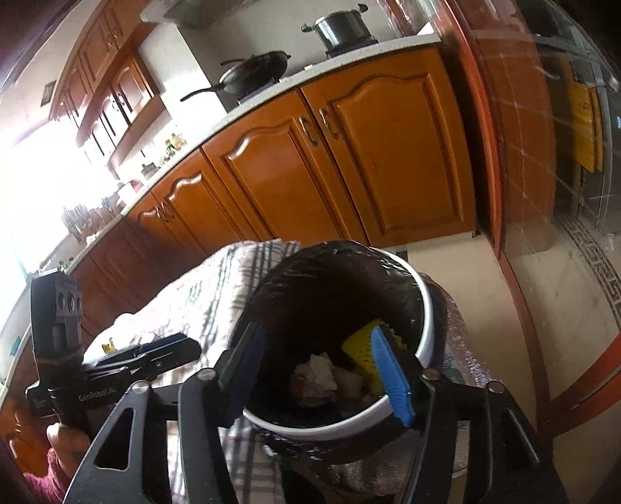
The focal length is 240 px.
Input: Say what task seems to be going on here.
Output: Someone seems to be using a hand-held gripper to put something into a lined container or take it out.
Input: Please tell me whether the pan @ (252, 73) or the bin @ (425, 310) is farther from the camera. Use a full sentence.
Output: Between the bin @ (425, 310) and the pan @ (252, 73), the one that lies farther from the camera is the pan.
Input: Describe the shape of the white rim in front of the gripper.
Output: round, like a ring
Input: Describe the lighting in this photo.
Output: Bright light comes in from the left and washes out that side of the photo.
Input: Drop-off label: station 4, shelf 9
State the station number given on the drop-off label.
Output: station 4
